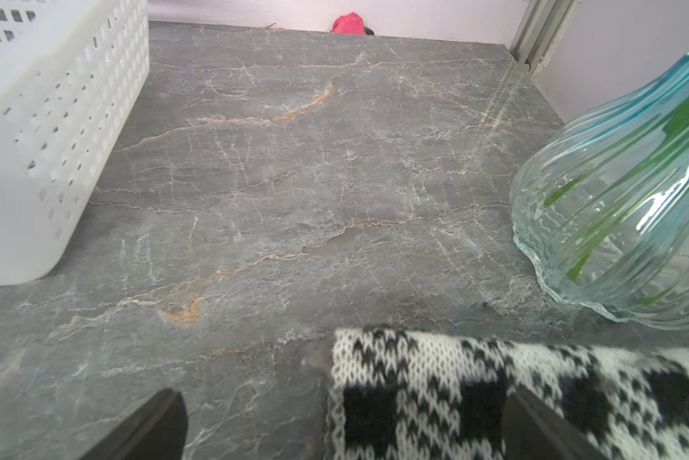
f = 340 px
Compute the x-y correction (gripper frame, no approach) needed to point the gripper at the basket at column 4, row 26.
You'd move 26.2 cm left and 9.8 cm up.
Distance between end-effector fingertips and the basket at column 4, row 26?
Something like 36.3 cm.
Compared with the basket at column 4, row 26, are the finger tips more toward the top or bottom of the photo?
The finger tips are nearer the bottom of the photo than the basket at column 4, row 26.
